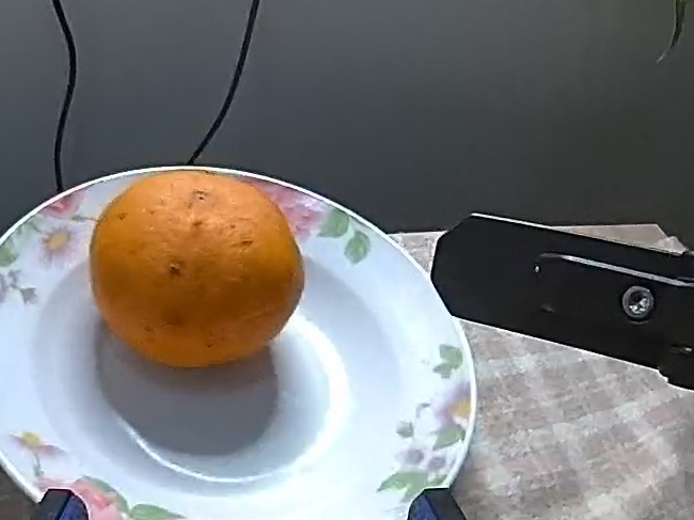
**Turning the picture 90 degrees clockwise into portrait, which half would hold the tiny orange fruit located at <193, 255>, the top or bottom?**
top

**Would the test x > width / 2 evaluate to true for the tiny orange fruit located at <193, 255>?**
no

